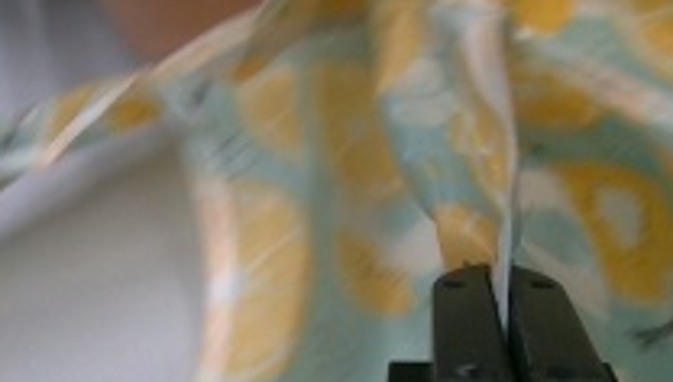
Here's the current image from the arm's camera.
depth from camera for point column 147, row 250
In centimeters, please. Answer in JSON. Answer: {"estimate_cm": 22.1}
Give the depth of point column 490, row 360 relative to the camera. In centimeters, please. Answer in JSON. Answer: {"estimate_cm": 8.0}
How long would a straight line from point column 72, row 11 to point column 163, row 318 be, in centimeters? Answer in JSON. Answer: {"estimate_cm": 17.4}
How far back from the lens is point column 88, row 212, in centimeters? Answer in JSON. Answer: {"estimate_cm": 23.6}
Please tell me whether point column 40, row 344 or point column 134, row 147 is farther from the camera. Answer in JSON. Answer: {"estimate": "point column 134, row 147"}
